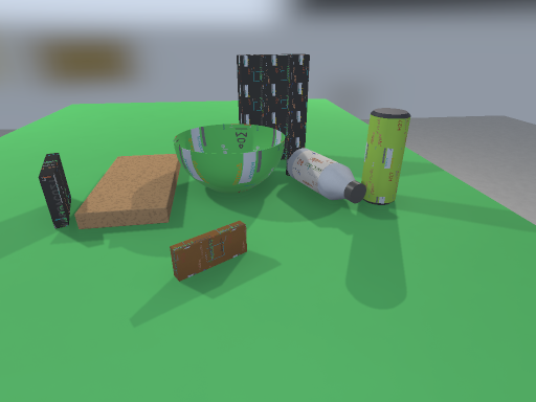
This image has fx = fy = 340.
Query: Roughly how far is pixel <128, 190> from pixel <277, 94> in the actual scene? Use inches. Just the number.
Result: 12
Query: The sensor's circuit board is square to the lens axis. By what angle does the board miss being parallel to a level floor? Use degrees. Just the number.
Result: 64
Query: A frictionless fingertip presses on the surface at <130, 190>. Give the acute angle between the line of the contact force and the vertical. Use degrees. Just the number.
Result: 0
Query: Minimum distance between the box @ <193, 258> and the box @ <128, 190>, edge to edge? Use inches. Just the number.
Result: 4
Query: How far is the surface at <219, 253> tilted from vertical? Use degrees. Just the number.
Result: 0
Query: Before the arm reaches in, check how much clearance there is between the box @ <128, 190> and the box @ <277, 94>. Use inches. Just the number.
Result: 5
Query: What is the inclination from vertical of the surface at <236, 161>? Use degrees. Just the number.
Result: 6
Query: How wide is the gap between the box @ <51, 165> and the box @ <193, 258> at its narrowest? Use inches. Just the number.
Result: 8
